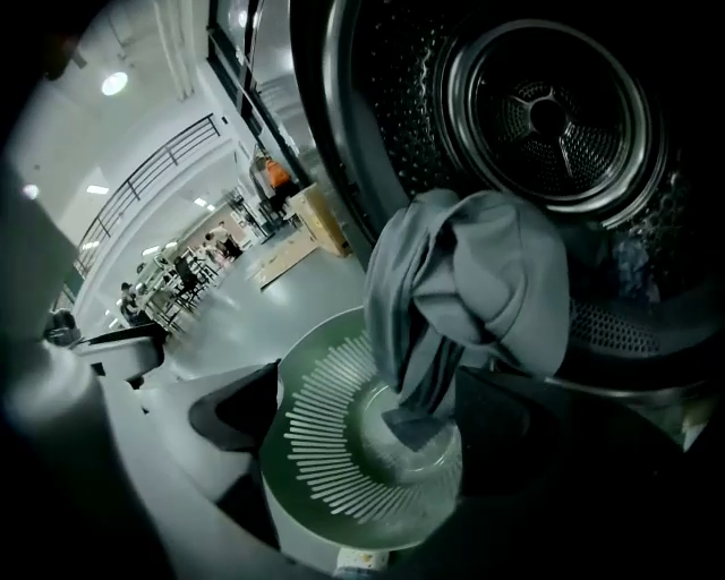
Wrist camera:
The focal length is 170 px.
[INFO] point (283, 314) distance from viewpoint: 96.2 cm.
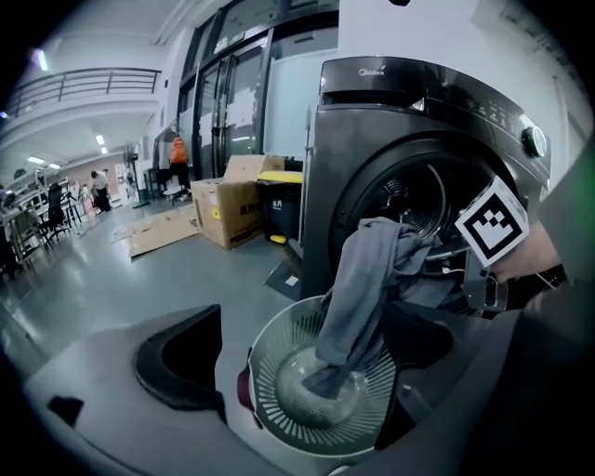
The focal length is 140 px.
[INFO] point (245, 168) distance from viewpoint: 110.7 cm.
